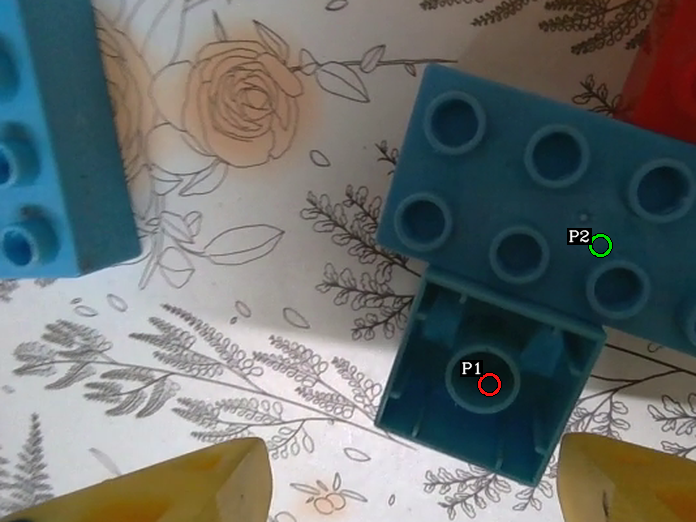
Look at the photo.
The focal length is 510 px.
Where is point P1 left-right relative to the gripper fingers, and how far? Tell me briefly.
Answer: Just about 1.4 centimeters right.
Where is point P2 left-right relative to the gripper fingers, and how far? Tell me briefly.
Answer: Just about 2.9 centimeters right.
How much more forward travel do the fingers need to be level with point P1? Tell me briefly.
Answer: 0.5 centimeters or so.
